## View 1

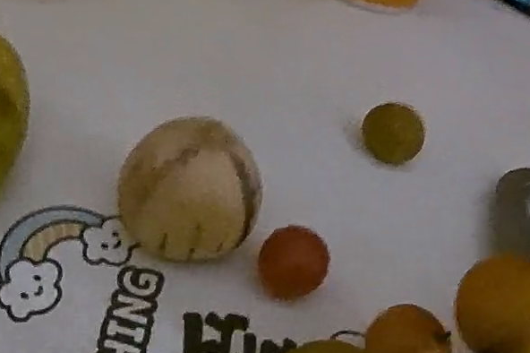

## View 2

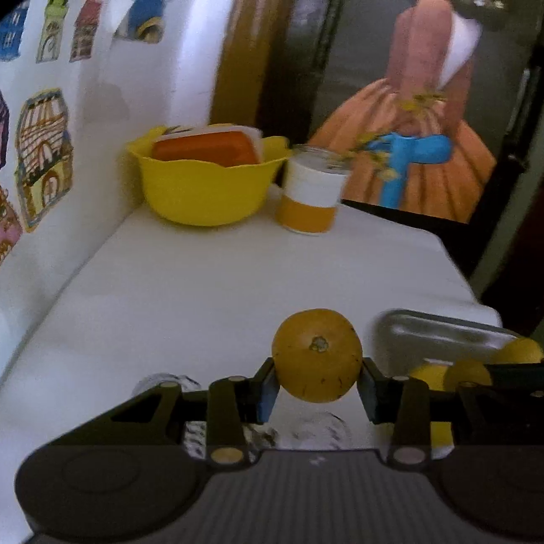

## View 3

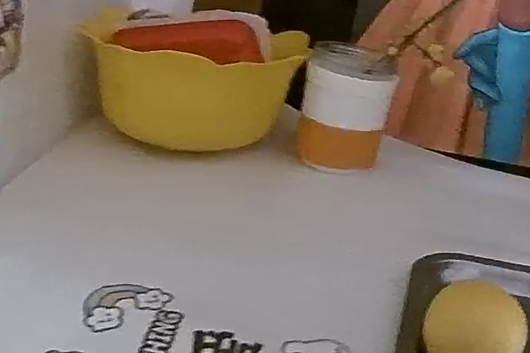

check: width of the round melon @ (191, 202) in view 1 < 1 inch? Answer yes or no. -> No
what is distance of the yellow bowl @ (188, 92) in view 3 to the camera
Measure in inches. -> Maybe 20.5 inches.
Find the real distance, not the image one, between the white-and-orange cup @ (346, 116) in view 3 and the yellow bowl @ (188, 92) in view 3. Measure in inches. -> 5.6 inches
